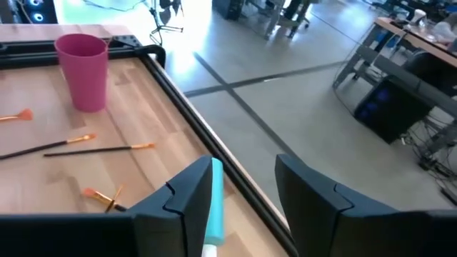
Seen from the wrist camera, the pink cup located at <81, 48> sits off the gripper axis vertically, at 1.6 in up.
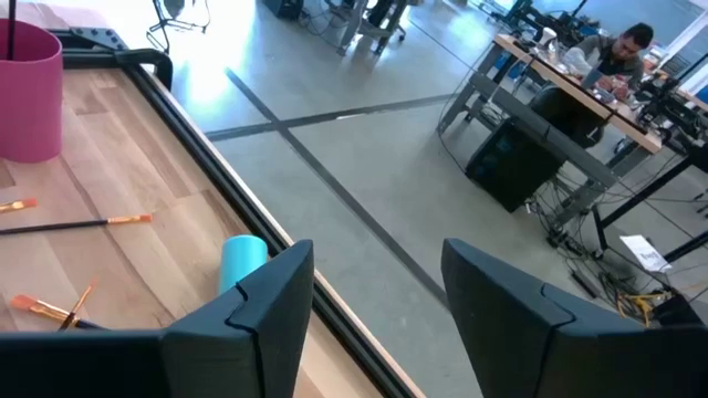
Seen from the wrist camera, the pink cup sits off the gripper axis vertically, at 1.8 in up.
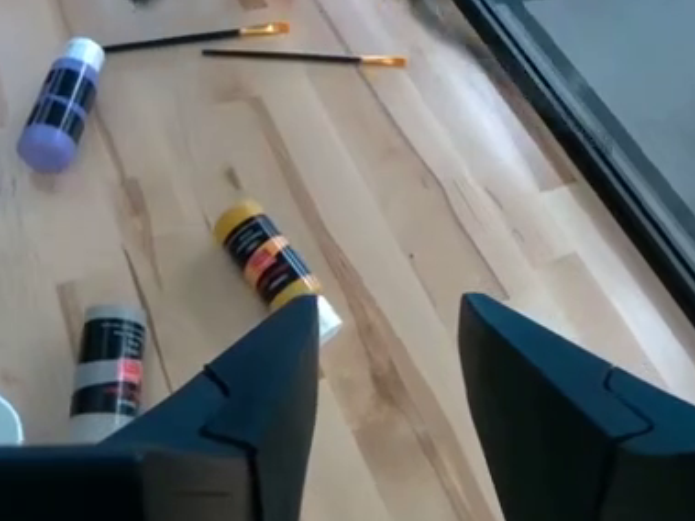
Seen from the wrist camera, the thin black paintbrush located at <268, 28> sits off the gripper axis vertically, at 1.2 in up.
